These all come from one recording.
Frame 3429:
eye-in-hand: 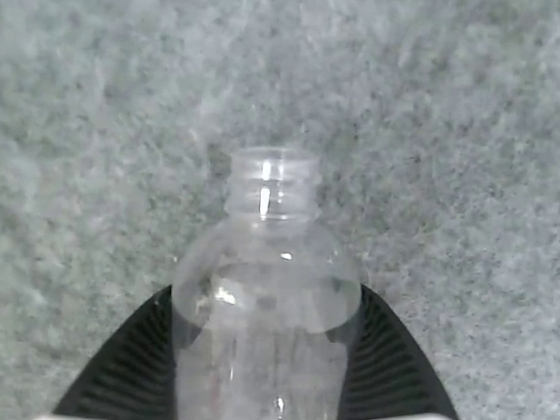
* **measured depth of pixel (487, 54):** 110 millimeters.
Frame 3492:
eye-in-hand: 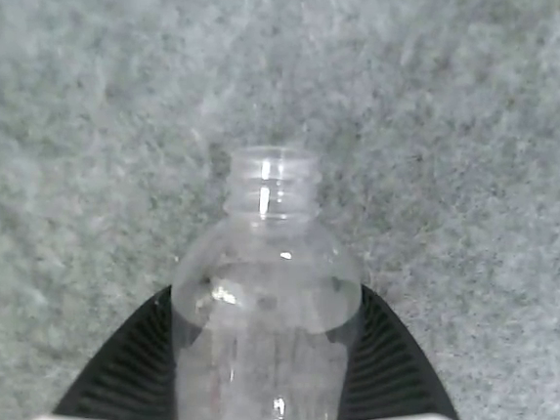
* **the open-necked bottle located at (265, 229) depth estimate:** 106 millimeters.
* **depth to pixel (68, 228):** 112 millimeters.
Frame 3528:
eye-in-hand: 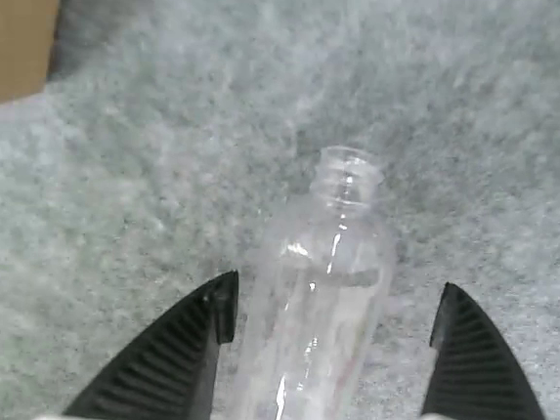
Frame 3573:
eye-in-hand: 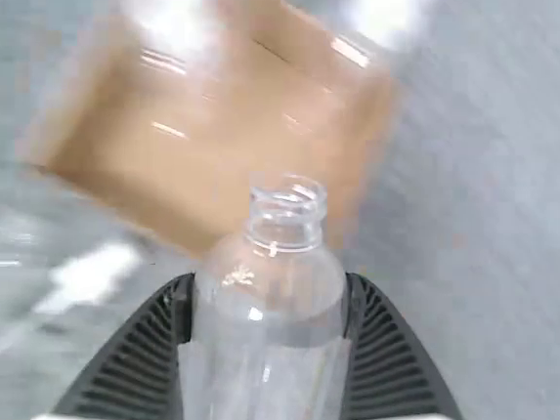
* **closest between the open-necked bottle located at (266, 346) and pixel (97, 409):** Pixel (97, 409).
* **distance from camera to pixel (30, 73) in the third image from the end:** 102 millimeters.
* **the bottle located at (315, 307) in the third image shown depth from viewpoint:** 155 millimeters.
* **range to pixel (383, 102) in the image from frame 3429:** 111 millimeters.
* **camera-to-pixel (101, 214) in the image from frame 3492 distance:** 112 millimeters.
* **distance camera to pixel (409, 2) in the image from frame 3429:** 105 millimeters.
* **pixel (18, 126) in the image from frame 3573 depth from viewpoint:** 264 millimeters.
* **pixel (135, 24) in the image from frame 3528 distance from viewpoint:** 136 millimeters.
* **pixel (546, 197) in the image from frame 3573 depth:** 342 millimeters.
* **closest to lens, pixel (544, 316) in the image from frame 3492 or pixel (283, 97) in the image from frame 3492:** Pixel (283, 97) in the image from frame 3492.
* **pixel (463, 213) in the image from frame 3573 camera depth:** 326 millimeters.
